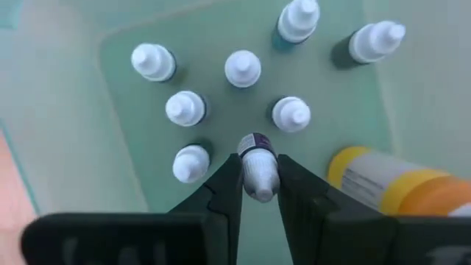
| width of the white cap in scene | 2.0 cm |
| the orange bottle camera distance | 11.5 cm |
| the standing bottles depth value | 12.6 cm |
